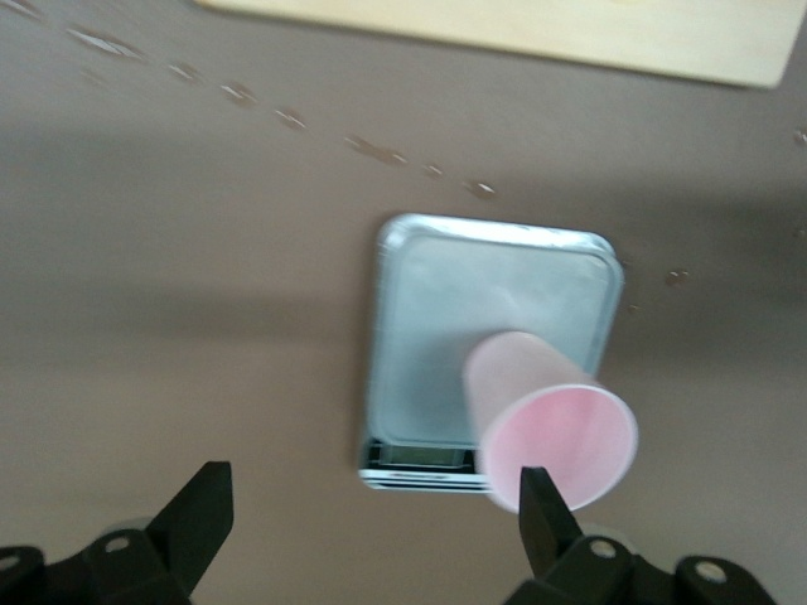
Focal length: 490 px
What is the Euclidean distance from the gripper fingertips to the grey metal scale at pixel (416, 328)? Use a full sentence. From the end effector fingertips to the grey metal scale at pixel (416, 328) it is 5.6 inches.
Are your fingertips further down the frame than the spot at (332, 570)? No.
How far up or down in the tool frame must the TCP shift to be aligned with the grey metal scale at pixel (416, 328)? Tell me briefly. Shift 1.5 inches up.
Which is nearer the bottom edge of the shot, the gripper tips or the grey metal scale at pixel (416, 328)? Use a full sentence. The gripper tips are nearer the bottom of the shot than the grey metal scale at pixel (416, 328).
